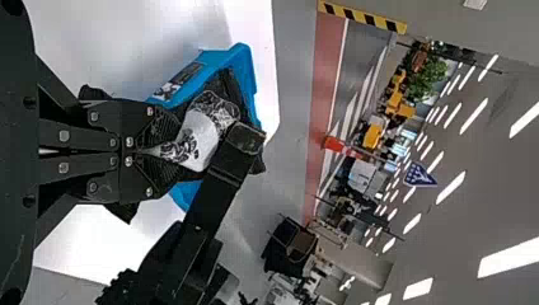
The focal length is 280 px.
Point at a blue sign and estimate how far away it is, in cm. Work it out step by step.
Location: (418, 178)
Opposite edges: (420, 164), (420, 186)
Span in the image = 186 - 164 = 22 px
Actual span ~ 36.2 cm
Depth = focal length * actual span / span in the image = 280 * 36.2 / 22 = 460.7 cm
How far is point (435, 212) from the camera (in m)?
5.66
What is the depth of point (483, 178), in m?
4.40
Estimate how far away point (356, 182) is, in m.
8.76
